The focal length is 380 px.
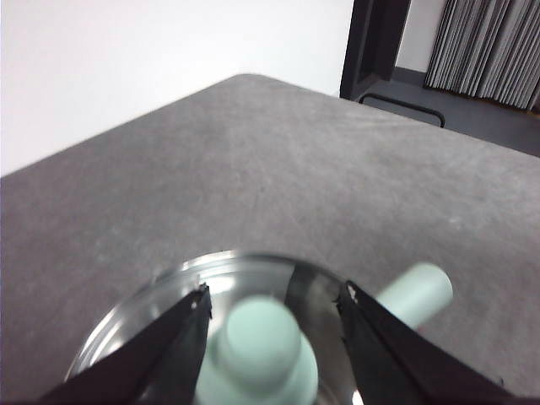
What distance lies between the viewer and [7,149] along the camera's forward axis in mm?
503

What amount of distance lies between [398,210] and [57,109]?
493mm

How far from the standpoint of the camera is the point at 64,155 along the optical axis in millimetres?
556

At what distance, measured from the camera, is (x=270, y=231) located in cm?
46.5

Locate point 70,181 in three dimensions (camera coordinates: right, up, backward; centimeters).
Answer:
(-27.3, 2.8, -51.0)

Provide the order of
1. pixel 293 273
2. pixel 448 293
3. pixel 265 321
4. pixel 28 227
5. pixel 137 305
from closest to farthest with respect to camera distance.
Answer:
pixel 265 321
pixel 137 305
pixel 293 273
pixel 448 293
pixel 28 227

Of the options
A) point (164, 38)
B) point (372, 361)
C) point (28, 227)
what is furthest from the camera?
point (164, 38)

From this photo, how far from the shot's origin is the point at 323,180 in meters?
0.562

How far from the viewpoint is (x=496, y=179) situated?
59.8 cm

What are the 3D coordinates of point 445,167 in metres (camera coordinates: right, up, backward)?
(0.271, 0.057, -0.614)

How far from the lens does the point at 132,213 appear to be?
0.471 metres

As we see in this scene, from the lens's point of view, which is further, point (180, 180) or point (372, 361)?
point (180, 180)

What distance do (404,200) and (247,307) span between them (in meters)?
0.432

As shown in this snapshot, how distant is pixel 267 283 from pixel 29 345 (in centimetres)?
24.1

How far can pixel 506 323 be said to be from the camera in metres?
0.384

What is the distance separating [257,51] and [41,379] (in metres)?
0.789

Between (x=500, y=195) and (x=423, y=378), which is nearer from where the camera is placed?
(x=423, y=378)

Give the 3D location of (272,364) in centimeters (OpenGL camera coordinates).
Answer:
(-0.1, -5.9, -14.1)

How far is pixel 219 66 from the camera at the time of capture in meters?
0.806

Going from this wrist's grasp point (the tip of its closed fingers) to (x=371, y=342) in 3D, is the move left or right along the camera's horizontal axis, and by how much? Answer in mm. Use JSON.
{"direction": "right", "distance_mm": 25}

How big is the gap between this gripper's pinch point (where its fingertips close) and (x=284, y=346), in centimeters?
3.2

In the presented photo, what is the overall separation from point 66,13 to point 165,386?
555 mm

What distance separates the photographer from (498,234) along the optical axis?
1.615 ft

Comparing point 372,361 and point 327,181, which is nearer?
point 372,361

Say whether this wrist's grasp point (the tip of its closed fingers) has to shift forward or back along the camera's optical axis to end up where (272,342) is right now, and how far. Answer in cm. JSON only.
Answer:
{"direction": "forward", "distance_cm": 2.0}

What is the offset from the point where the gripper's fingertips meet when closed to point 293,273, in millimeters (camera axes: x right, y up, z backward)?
(9, -12, -102)

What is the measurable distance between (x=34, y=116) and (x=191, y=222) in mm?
267
